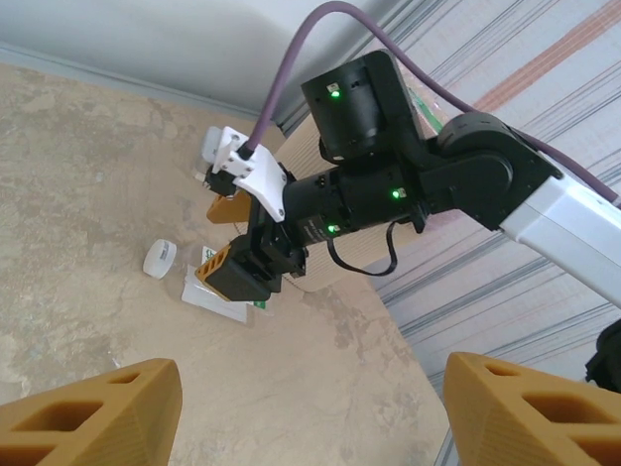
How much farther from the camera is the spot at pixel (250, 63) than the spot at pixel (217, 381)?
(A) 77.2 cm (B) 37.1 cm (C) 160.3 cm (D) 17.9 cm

B

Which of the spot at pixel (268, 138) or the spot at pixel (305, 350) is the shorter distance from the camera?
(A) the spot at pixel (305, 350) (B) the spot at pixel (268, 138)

A

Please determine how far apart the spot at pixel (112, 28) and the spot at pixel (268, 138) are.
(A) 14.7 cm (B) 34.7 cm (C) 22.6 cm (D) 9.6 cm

B

